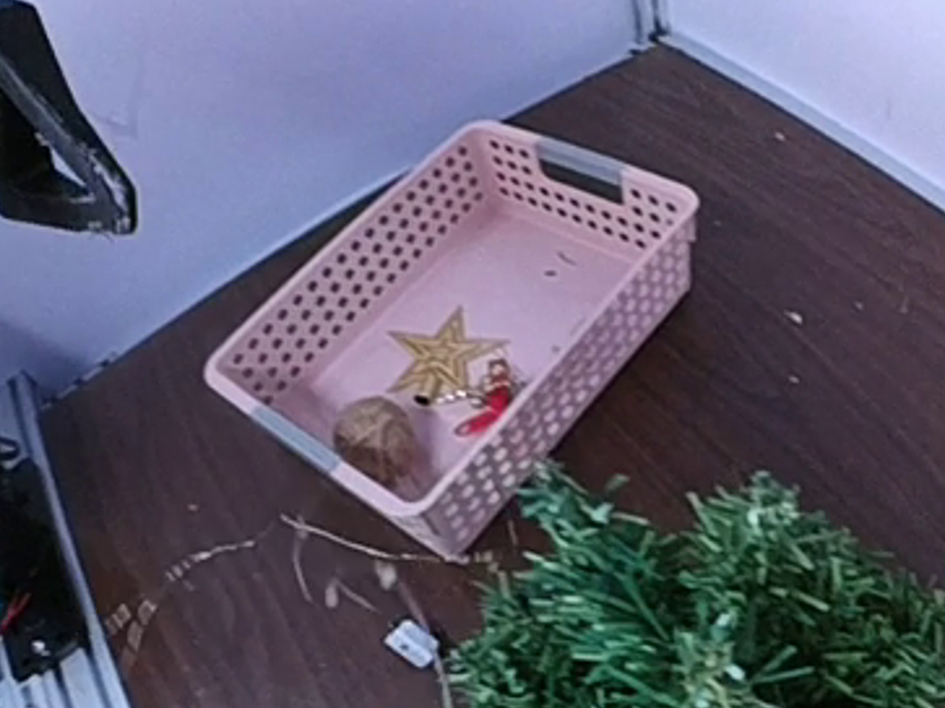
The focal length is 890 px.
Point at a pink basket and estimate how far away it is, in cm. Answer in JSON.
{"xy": [561, 248], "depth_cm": 66.9}
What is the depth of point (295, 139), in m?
0.74
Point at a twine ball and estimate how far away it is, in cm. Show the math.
Pixel: (373, 435)
Edge pixels: (346, 408), (411, 472)
Size in the image = sqrt((411 - 346)^2 + (472 - 408)^2) = 91 px
True size: about 5.9 cm
Depth = focal length * true size / size in the image = 890 * 5.9 / 91 = 57.7 cm
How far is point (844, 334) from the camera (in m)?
0.59
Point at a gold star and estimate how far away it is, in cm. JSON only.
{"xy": [443, 357], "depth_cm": 62.8}
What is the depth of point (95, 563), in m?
0.59
